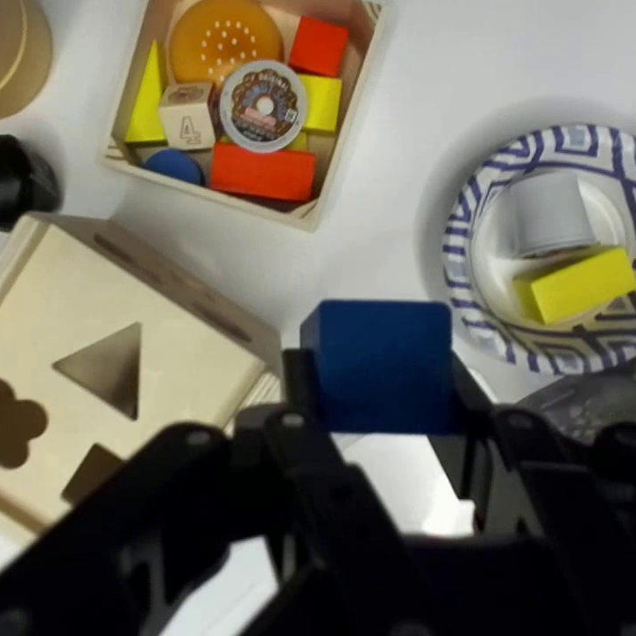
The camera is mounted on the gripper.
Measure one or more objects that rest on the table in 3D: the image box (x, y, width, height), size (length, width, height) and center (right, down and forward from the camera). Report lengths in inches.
- paper cup: [509, 171, 87, 88]; [1.8, 1.6, 1.9]; [5.2, -2.5, 16.3] in

